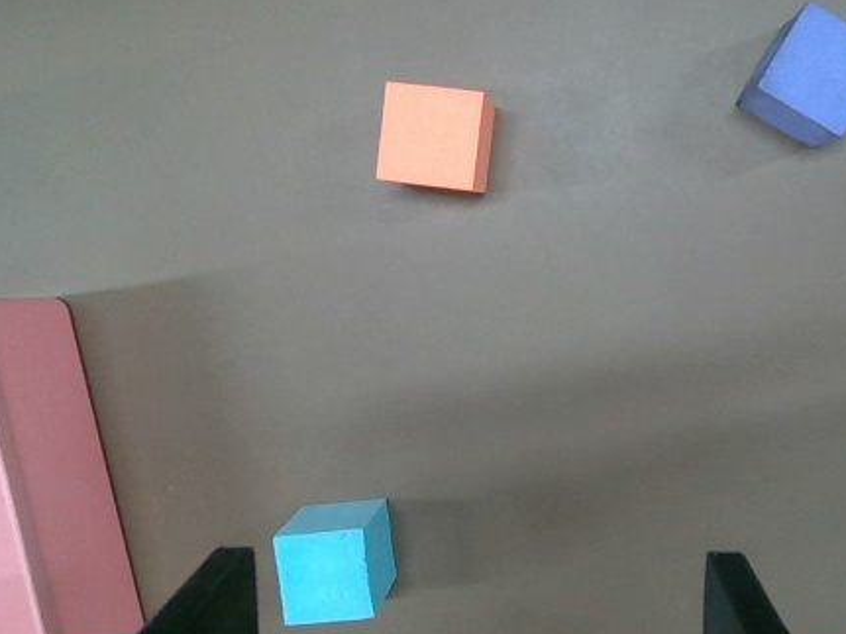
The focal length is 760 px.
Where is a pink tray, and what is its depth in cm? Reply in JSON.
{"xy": [8, 585], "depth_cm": 55.6}
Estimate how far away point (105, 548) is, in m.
0.53
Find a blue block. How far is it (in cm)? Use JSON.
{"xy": [332, 552], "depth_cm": 48.3}
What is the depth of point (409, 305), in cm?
53.2
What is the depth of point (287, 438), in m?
0.54
